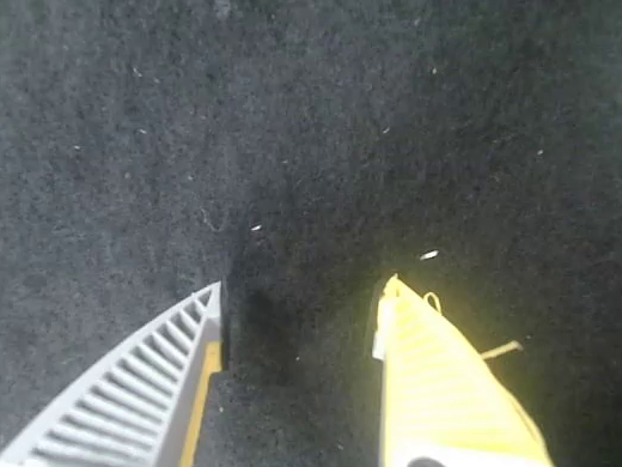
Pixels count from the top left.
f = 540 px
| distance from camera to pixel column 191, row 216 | 12.7 centimetres |
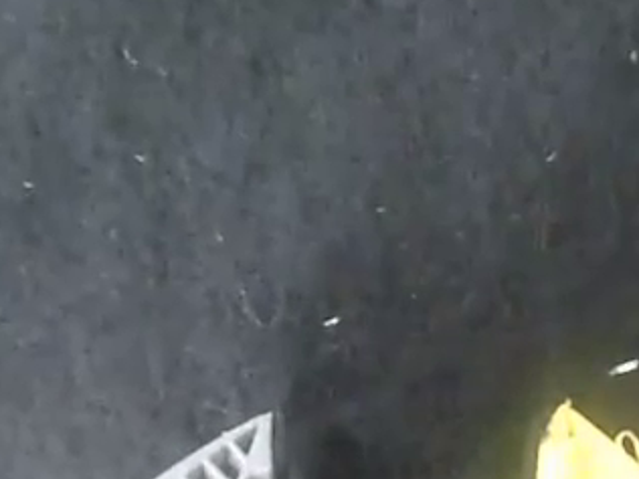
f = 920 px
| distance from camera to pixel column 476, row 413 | 12.7 centimetres |
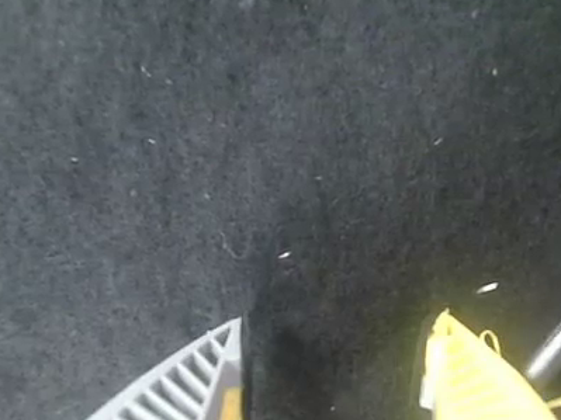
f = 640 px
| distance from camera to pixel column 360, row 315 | 12.5 centimetres |
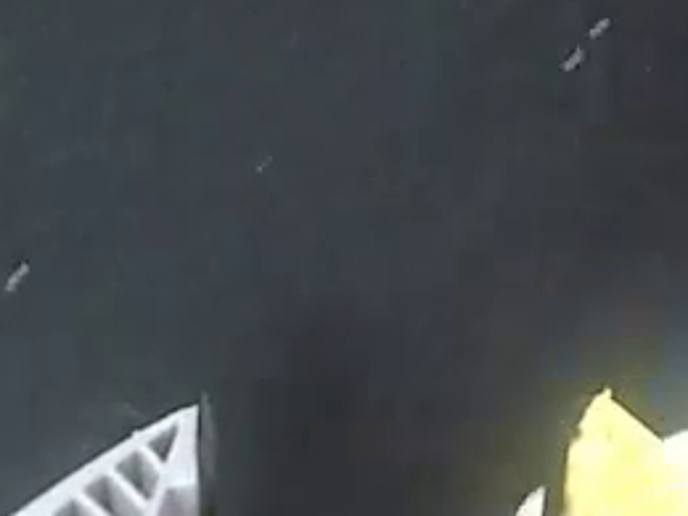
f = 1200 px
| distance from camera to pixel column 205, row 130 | 17.2 centimetres |
